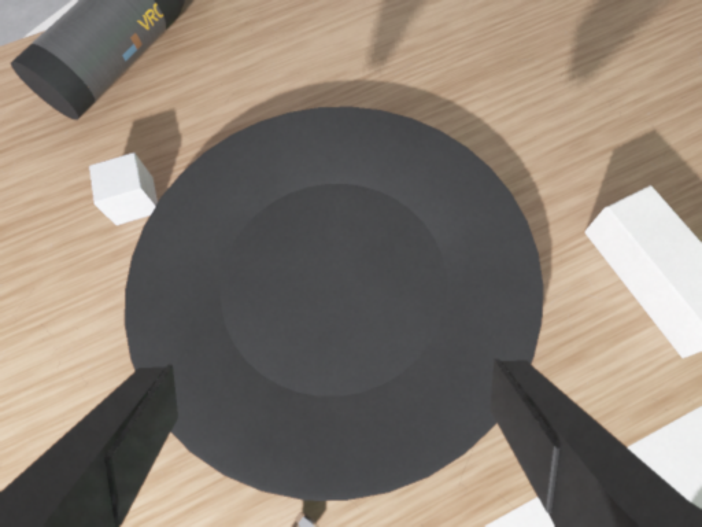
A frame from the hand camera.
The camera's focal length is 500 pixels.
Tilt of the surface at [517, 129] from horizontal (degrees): 0 deg
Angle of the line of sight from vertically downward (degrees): 23 deg
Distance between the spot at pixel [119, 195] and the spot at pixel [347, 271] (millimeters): 125 mm
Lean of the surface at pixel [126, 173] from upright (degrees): 90 deg
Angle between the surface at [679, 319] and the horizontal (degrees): 90 deg
